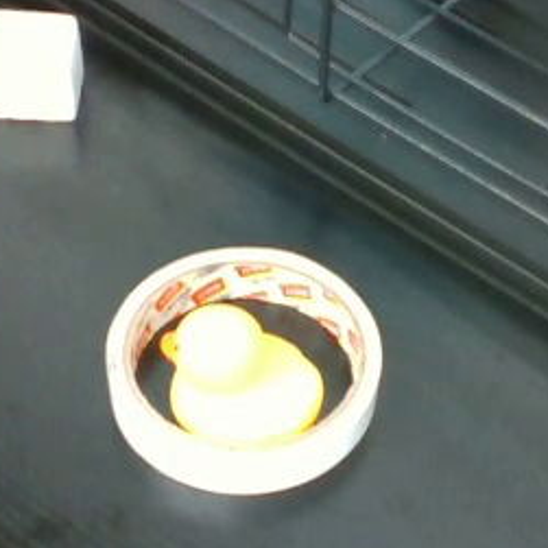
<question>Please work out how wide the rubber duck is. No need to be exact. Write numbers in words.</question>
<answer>Fifty-two millimetres.</answer>
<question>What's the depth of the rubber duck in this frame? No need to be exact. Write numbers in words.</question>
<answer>Four hundred thirty-six millimetres.</answer>
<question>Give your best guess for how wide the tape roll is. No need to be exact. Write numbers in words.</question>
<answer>Ninety-two millimetres.</answer>
